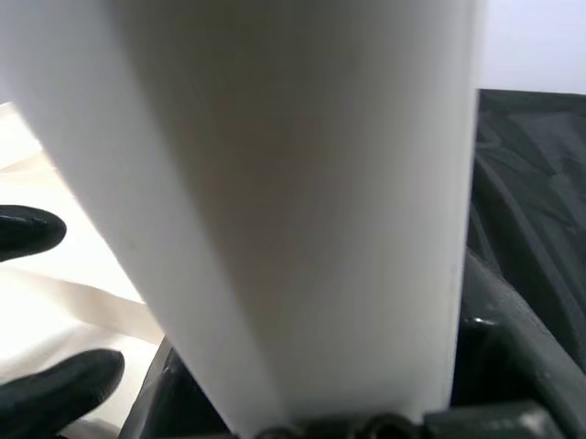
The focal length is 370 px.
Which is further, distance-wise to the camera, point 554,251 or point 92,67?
point 554,251

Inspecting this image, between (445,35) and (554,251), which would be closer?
(445,35)

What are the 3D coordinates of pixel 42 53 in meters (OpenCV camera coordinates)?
(-0.029, -0.019, 0.042)

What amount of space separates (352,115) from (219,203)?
0.021 meters

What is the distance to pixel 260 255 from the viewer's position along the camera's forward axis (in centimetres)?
5.2

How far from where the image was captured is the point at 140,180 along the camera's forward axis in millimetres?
49

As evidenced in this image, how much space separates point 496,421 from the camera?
0.052 metres

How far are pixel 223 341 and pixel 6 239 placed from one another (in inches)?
5.19

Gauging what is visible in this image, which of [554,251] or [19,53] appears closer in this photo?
[19,53]

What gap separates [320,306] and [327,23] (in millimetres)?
38

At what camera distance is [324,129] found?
4.6cm

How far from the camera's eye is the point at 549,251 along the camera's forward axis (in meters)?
0.297

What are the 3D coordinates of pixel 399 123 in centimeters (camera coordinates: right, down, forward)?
(1.3, -1.2, 4.7)

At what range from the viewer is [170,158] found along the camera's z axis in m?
0.047

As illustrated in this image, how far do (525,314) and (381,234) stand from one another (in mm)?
33

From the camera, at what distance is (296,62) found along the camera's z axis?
0.042 m

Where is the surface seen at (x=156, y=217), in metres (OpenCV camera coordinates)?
(-0.019, 0.000, 0.052)

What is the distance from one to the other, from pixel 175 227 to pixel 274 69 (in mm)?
25

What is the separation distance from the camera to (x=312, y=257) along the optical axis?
0.052 metres

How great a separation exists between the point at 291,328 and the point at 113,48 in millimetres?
45

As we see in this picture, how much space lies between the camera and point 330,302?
5.6 cm
